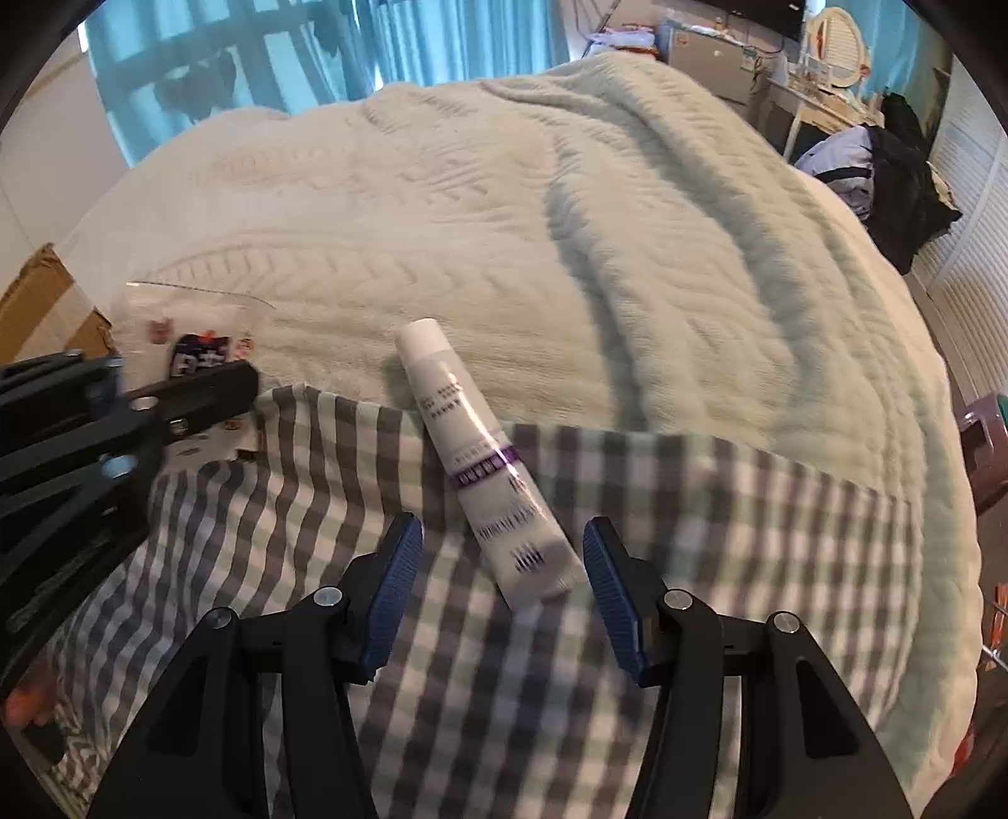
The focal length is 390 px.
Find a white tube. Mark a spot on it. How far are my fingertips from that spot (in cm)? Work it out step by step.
Where the fingertips would meet: pixel (506, 529), depth ≈ 12.9 cm
White tube: pixel (479, 460), depth ≈ 13.5 cm
Ahead = object depth − fingertip depth = 13.5 − 12.9 = 0.6 cm
Right of the fingertips ≈ -1.0 cm
Down from the fingertips ≈ -2.3 cm
Total distance = √(ahead² + right² + down²) = √(0.6² + (-1.0)² + (-2.3)²) = 2.6 cm
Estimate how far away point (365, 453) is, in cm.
15.0
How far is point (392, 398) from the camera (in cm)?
15.3
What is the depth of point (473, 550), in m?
0.15
